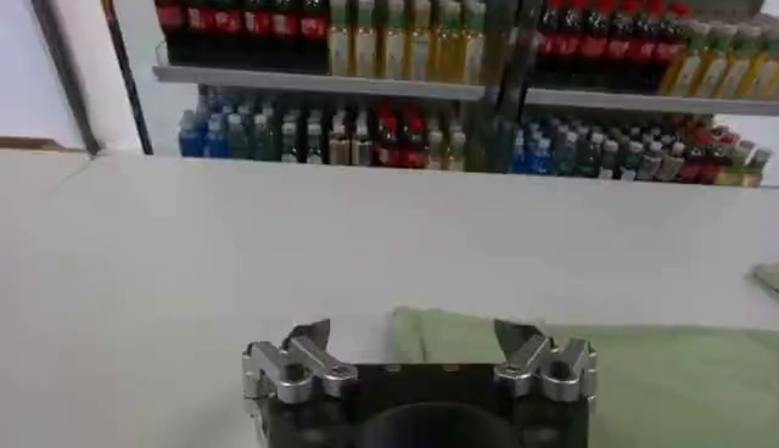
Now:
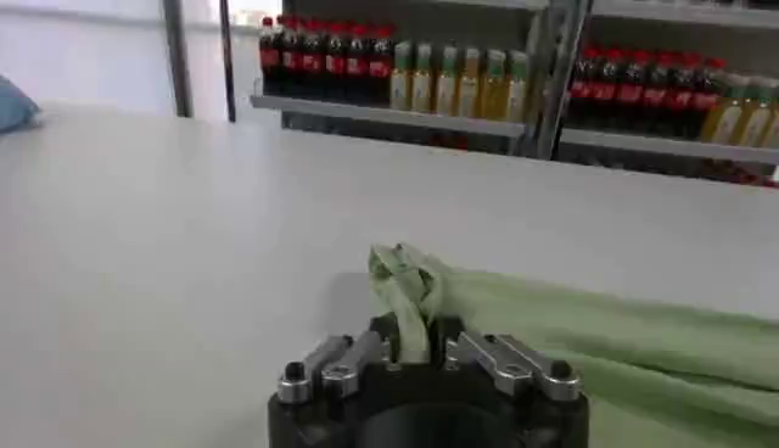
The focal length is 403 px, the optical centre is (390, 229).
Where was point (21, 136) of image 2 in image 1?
out of view
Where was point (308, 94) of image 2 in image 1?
[228, 61]
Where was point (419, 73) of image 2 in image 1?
[361, 30]
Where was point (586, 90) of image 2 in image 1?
[549, 44]
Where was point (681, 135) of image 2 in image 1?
[643, 89]
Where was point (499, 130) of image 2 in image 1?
[457, 94]
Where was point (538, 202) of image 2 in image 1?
[575, 273]
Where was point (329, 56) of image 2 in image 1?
[249, 13]
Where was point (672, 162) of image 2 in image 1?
[627, 113]
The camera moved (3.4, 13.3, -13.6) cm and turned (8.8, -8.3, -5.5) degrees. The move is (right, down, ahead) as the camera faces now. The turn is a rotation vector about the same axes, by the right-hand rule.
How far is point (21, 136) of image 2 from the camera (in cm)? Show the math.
In image 1: out of view, so can't triangulate
Depth ≈ 48.3 cm
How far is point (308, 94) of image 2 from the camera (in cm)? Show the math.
In image 1: (228, 61)
Lens distortion: small
With the camera's turn undone = (228, 61) rotated by (-8.8, 8.3, 5.5) degrees = (311, 125)
Shift in y = 125 - 94 = 31 px
Pixels from centre = 125 - 229 = -104 px
Depth = (focal length × move down - pixels from centre × move ahead) / shift = (403 × 13.3 - (-104) × (-13.6)) / 31 = (5359.9 - 1414.4) / 31 = 3945.5 / 31 = 127.3 cm
